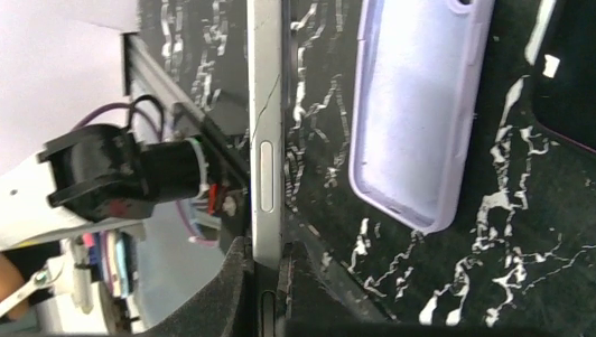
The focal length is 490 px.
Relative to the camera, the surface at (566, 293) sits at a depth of 8 inches.
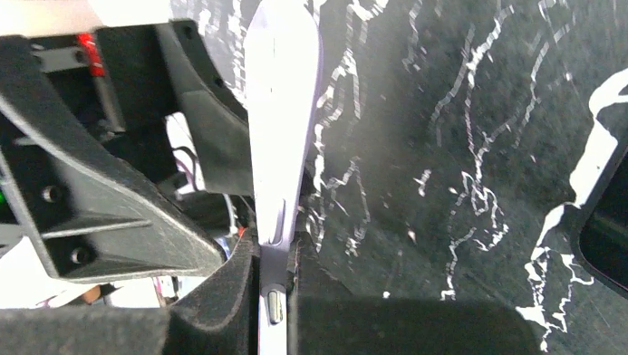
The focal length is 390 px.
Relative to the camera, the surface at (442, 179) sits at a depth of 8 inches.
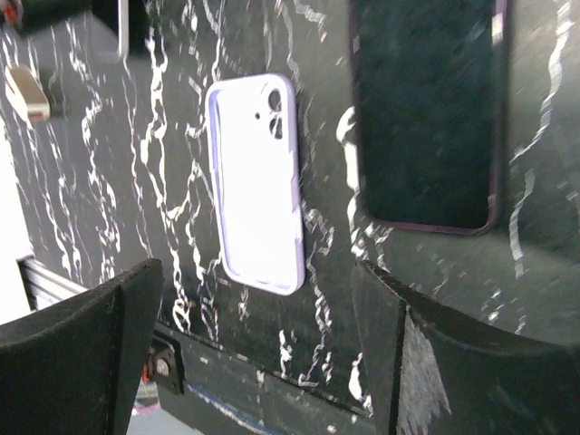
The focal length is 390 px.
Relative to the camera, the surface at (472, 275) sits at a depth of 9 inches.
